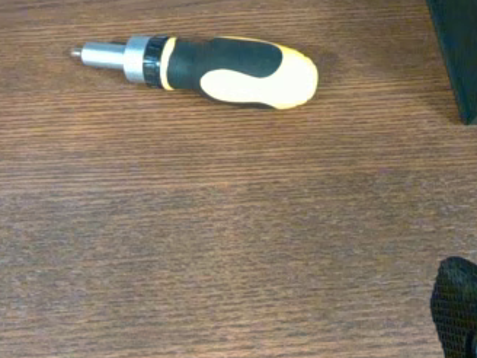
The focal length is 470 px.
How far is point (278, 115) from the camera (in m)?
0.219
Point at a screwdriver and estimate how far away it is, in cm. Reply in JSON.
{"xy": [250, 73], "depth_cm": 19.6}
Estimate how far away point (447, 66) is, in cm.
22.7
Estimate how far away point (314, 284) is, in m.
0.183
